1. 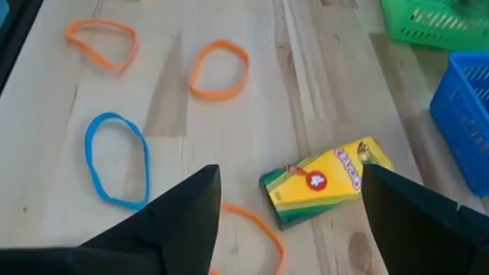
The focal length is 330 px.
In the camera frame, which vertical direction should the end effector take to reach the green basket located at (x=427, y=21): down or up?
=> up
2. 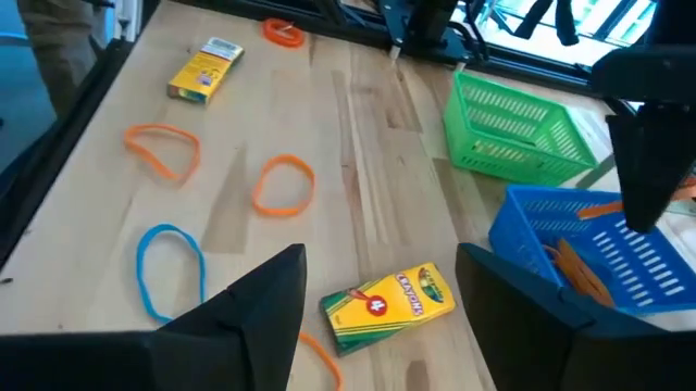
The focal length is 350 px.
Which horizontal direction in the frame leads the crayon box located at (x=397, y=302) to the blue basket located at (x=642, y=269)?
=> right
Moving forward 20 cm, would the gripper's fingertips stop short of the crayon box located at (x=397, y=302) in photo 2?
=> no
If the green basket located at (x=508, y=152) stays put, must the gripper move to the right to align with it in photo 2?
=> yes
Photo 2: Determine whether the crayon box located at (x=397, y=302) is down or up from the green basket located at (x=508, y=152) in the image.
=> down
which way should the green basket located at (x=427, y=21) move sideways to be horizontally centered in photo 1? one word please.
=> left
